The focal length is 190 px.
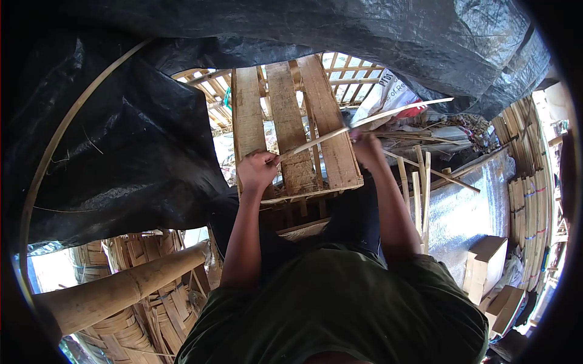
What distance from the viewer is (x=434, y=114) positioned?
4.179 ft

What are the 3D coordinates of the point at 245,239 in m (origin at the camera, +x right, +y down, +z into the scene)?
(-0.098, 0.139, 0.394)

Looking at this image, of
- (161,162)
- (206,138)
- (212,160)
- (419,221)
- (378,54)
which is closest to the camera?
(378,54)

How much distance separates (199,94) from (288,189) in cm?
58.6

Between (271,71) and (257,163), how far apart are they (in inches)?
14.76

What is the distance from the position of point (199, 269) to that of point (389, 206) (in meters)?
0.768

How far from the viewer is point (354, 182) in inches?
19.58

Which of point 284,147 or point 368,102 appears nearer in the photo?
point 284,147

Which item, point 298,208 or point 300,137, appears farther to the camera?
point 298,208

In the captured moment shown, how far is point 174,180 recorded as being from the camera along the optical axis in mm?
577

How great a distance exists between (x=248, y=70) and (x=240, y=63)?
4.4 centimetres

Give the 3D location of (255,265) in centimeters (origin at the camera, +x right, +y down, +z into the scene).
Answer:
(-7.5, 19.1, 36.8)

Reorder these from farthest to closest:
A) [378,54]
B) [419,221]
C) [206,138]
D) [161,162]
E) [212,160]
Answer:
[212,160] → [206,138] → [419,221] → [161,162] → [378,54]

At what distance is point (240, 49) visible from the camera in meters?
0.498

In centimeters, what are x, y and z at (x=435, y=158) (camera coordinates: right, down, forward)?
(125.7, -16.4, 123.7)

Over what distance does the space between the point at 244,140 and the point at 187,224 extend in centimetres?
45.5

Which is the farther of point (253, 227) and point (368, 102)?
point (368, 102)

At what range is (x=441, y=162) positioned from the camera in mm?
1226

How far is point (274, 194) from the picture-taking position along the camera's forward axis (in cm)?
48.8

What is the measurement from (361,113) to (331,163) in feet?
2.267

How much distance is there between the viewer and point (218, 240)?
23.33 inches

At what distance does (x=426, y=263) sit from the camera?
26.6 cm

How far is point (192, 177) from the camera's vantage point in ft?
2.250
